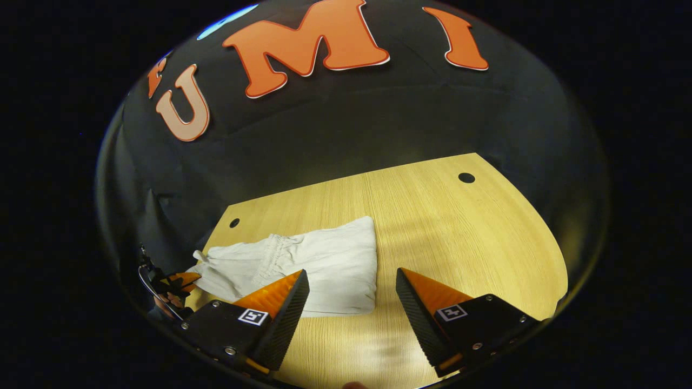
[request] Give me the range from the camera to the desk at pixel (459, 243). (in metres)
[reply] 0.307 m
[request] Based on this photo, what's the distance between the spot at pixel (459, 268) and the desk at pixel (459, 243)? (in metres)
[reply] 0.068 m
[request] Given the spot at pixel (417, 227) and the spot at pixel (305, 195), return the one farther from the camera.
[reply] The spot at pixel (305, 195)
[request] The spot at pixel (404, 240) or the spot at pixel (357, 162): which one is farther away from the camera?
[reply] The spot at pixel (357, 162)
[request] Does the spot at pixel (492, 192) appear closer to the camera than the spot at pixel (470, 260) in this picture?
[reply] No
